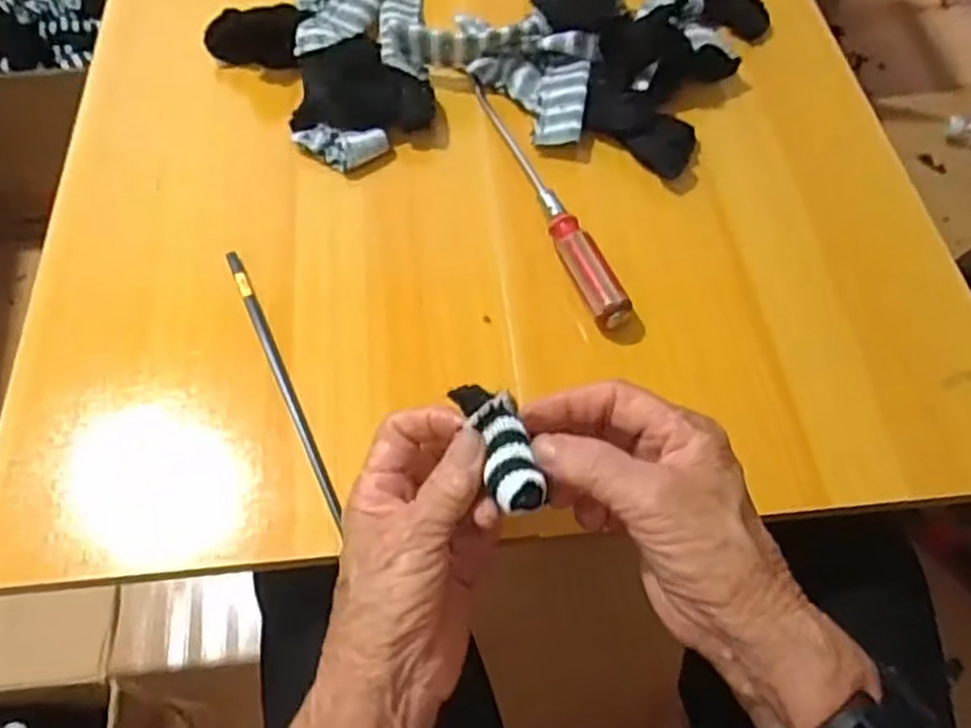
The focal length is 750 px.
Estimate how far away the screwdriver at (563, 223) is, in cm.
50.5
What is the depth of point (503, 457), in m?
0.327
